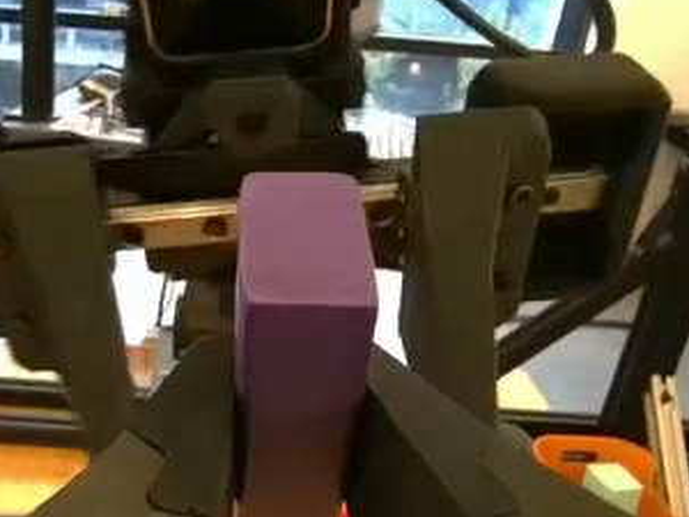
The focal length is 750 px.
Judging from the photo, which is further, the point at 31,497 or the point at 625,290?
the point at 625,290

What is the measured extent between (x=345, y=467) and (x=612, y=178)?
146mm

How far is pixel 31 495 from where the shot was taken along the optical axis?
57.4 centimetres

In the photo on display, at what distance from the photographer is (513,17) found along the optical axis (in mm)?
3515

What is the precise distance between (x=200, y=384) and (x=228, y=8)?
0.389ft

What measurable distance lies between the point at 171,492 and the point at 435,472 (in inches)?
0.92

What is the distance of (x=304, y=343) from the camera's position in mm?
81

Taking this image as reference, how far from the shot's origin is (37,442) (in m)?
0.628

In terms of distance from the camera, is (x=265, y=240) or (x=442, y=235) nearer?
(x=265, y=240)

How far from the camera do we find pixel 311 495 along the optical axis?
3.67 inches

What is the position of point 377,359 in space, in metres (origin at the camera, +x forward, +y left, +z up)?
(0.094, -0.004, -0.013)

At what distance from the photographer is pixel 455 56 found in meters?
3.480

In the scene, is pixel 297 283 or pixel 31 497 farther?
pixel 31 497

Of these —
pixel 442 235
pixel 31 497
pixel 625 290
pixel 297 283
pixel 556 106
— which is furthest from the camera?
pixel 625 290

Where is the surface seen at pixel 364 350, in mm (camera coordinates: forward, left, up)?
(83, -2, -10)

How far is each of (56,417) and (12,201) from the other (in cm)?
54.6

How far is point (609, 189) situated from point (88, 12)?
10.483ft

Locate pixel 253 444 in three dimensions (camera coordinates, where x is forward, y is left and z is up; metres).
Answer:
(0.087, 0.011, -0.022)

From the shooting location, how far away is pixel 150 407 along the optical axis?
3.05 inches

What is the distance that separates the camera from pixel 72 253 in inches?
6.36

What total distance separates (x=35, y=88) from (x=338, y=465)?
3.695 feet

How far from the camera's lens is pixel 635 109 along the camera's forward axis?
200 millimetres

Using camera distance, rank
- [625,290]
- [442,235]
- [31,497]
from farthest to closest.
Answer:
[625,290], [31,497], [442,235]
